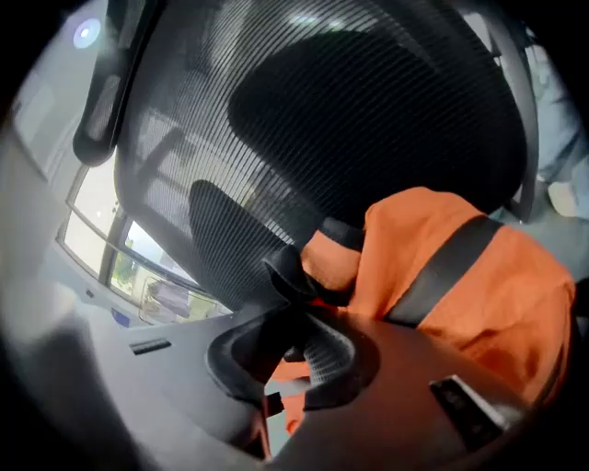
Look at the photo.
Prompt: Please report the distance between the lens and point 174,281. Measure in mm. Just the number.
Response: 2065

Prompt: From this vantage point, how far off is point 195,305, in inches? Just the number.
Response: 87

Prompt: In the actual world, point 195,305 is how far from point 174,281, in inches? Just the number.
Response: 25

